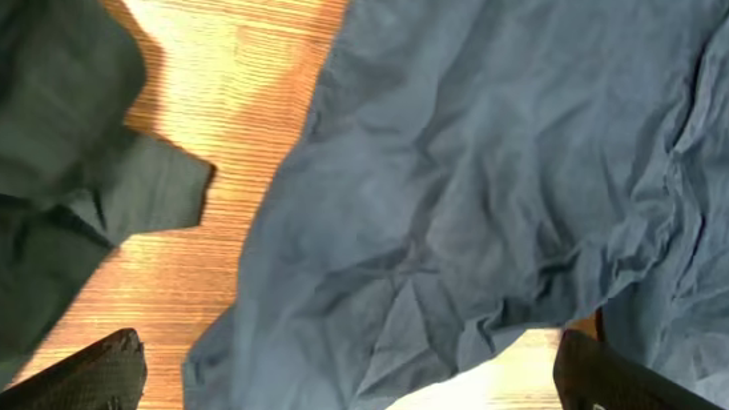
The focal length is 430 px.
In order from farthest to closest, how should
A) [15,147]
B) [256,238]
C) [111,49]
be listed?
[256,238], [111,49], [15,147]

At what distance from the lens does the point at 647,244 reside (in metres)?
0.305

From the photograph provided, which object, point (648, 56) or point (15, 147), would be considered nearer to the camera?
point (15, 147)

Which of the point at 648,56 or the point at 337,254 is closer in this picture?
the point at 337,254

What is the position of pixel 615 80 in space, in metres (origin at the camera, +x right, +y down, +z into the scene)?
(0.164, -0.082, 0.284)

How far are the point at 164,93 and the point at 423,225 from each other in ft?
0.513

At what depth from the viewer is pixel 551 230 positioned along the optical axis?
28.1 cm

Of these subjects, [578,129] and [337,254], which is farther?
[578,129]

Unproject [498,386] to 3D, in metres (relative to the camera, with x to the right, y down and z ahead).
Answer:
(0.100, 0.137, 0.328)

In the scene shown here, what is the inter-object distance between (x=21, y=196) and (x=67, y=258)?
51 mm

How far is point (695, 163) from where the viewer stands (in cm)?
31.4

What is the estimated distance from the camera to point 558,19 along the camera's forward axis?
10.41 inches

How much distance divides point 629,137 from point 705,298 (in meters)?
0.154

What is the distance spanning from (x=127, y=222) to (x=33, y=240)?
0.128ft

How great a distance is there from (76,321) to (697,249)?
16.28 inches

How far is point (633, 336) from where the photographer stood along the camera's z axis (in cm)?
32.4

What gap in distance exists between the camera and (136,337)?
0.093 m

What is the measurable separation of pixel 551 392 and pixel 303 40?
1.046ft

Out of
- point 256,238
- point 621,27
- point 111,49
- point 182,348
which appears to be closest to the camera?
point 111,49

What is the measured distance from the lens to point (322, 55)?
0.778ft

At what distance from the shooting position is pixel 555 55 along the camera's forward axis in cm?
26.7

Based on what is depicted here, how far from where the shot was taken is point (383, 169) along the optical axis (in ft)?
0.794

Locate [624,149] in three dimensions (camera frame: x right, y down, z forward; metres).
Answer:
(0.174, -0.037, 0.291)
